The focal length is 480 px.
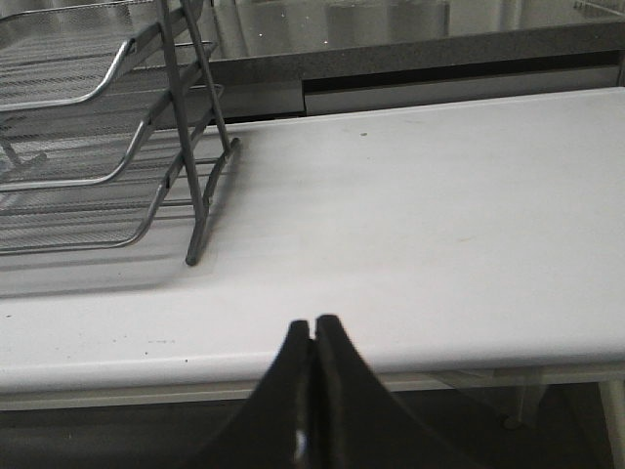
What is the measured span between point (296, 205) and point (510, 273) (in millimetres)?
223

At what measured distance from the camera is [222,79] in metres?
0.718

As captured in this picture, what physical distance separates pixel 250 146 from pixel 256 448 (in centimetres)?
61.7

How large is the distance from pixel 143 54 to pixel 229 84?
0.344 metres

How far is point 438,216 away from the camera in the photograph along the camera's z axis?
466 mm

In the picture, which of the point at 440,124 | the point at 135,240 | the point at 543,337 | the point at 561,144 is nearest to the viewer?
the point at 543,337

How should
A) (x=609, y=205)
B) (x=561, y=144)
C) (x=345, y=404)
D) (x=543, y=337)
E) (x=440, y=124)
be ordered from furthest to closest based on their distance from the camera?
(x=440, y=124) > (x=561, y=144) > (x=609, y=205) > (x=543, y=337) > (x=345, y=404)

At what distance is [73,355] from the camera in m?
0.358

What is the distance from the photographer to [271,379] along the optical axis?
8.4 centimetres

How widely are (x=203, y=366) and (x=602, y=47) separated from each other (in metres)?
0.673

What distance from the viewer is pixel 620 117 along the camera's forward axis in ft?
2.022

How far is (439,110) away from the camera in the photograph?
2.304 ft

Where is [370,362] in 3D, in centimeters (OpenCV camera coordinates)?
(4.2, 9.5, 33.1)

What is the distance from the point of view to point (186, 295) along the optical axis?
0.403 meters

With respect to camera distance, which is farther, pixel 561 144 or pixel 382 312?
pixel 561 144

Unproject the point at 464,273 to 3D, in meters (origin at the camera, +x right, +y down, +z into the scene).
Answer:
(0.125, 0.040, 0.390)

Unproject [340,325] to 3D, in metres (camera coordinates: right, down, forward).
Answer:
(0.007, 0.022, 0.105)

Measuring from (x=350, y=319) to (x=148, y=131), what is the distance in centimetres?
22.0

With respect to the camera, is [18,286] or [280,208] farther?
[280,208]

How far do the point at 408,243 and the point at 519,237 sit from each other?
0.095 m

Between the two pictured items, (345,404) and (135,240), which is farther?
(135,240)

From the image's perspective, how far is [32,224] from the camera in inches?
20.19

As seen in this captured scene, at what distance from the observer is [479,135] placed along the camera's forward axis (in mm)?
616
